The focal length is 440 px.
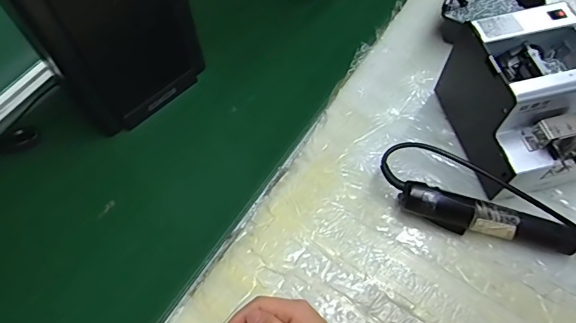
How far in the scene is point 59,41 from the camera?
500 millimetres

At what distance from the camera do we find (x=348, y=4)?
3.059 feet

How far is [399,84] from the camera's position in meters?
0.664

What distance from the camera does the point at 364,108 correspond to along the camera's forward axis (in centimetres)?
63.4

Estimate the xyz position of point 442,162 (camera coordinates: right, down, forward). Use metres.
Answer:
(0.206, 0.002, 0.591)

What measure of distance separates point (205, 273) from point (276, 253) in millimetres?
90

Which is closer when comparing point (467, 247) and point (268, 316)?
point (268, 316)

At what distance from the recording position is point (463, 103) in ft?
1.881

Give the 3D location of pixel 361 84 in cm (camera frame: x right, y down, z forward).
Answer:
(10.8, -11.4, 65.4)

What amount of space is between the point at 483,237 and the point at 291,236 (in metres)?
0.230

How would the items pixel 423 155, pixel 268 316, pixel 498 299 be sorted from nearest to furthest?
pixel 268 316, pixel 498 299, pixel 423 155

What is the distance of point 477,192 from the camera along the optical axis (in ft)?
1.876

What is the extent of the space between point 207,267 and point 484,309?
1.061 ft

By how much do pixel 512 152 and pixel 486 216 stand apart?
7.9 centimetres

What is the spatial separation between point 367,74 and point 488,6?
0.203 meters

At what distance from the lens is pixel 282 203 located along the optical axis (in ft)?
1.857

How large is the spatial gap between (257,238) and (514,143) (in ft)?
1.057

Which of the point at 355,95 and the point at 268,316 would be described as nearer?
the point at 268,316

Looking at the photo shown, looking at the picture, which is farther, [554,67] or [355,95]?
[355,95]

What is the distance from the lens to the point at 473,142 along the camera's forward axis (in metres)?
0.566

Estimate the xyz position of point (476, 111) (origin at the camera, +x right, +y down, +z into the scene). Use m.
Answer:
(0.232, -0.061, 0.546)

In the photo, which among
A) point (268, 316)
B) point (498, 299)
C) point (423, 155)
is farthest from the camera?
point (423, 155)

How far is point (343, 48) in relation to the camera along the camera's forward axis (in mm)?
1025
